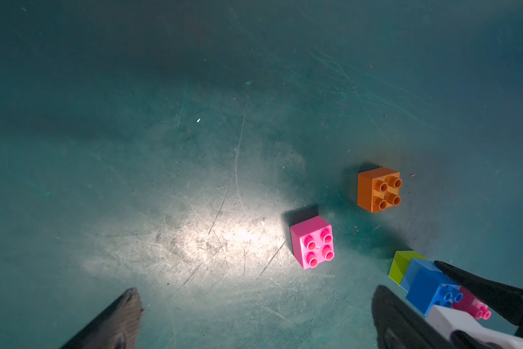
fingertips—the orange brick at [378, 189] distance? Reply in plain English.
The fingertips are 6.1 inches from the orange brick at [378, 189].

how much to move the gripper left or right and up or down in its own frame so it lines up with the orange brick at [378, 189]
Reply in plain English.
The alignment correction needed for the orange brick at [378, 189] in the gripper frame is 4.2 inches right and 1.2 inches down.

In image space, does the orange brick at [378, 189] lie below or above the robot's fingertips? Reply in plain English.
In the 2D image, the orange brick at [378, 189] is above the robot's fingertips.

